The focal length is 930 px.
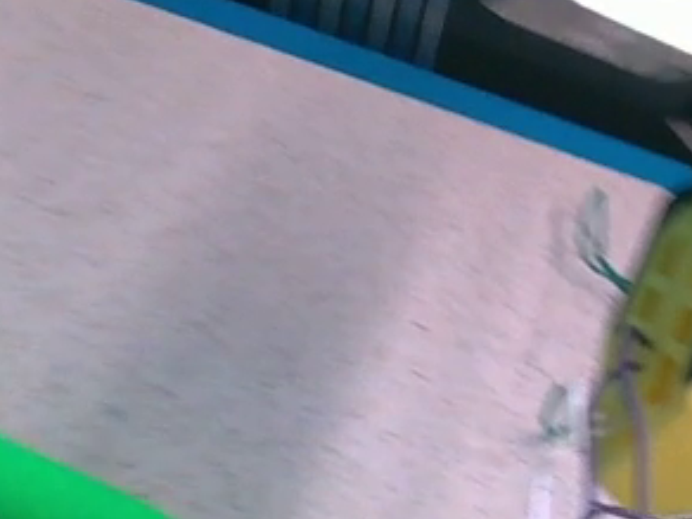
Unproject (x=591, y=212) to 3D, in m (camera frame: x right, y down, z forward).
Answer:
(0.154, -0.030, 0.567)

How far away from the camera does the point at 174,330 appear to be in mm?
446

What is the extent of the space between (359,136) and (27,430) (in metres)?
0.275

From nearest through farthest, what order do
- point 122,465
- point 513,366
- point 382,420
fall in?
point 122,465 < point 382,420 < point 513,366

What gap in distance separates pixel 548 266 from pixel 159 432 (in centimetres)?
23.7

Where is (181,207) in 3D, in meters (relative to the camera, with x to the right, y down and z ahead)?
(-0.084, -0.027, 0.509)

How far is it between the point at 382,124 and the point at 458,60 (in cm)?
9.9

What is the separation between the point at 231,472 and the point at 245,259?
5.13 inches

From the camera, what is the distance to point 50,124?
0.544 meters

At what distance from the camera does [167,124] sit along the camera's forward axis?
1.842 ft

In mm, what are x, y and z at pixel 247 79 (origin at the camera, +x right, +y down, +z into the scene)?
(-59, -113, 609)

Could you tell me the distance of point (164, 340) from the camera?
44.1 cm

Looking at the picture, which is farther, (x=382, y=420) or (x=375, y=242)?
(x=375, y=242)

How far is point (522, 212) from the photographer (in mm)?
555

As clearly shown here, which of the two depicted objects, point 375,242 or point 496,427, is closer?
point 496,427

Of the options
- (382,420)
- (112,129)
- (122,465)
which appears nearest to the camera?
(122,465)

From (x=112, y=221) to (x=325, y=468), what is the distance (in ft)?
0.587

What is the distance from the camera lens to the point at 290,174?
54.5cm

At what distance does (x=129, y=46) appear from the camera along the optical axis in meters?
0.615

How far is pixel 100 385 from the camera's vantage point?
41.7cm

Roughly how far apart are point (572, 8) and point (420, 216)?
0.371 metres

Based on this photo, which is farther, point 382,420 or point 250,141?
point 250,141

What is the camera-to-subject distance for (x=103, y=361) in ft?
1.401
